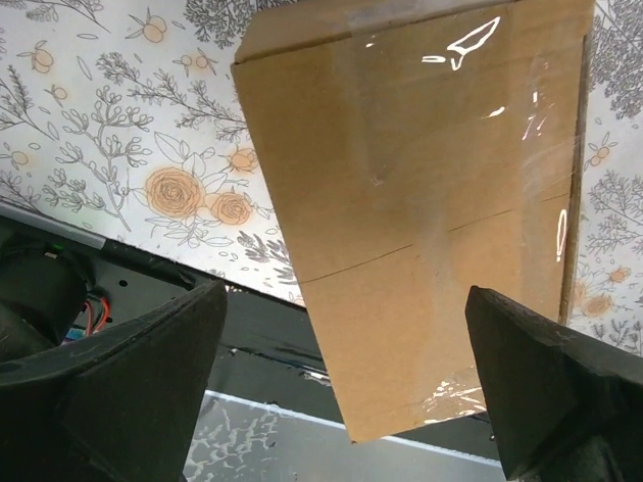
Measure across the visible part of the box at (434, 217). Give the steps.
True size ~ 11.6 cm
Endpoints: (278, 217), (577, 217)
Size in the image = 577 - 278 = 299 px
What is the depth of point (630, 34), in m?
0.296
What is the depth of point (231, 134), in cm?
29.5
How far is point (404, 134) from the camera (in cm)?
14.5
